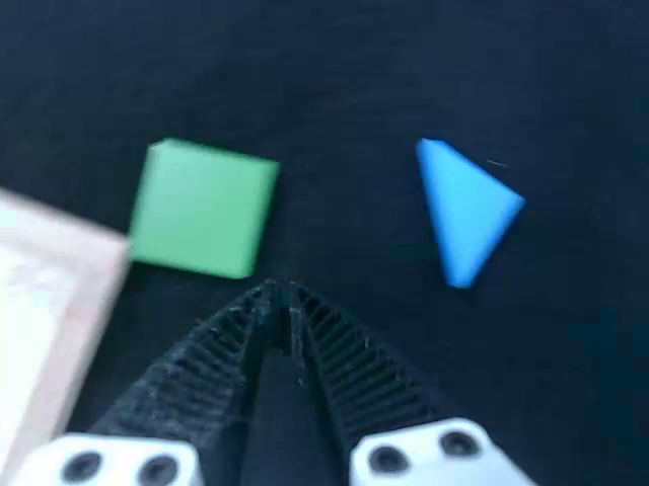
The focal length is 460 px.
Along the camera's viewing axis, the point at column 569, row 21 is 15.5cm out.
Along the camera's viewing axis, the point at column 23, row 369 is 14.2cm out.
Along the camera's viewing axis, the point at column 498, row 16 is 15.4cm out.
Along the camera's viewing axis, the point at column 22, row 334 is 14.2cm out.
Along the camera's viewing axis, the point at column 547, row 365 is 14.9cm out.
